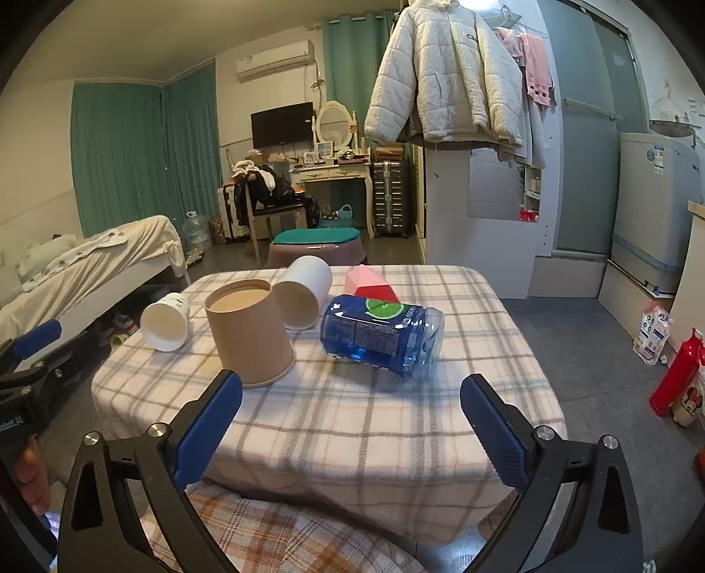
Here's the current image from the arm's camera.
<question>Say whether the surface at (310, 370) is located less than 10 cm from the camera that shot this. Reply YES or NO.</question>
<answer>NO</answer>
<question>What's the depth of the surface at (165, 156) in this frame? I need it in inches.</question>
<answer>108.6</answer>
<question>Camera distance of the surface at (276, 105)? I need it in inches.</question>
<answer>92.5</answer>
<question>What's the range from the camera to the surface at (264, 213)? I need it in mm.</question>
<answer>1851</answer>
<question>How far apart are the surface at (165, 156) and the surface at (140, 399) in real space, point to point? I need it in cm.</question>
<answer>404.1</answer>
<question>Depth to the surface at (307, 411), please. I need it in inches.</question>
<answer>8.9</answer>
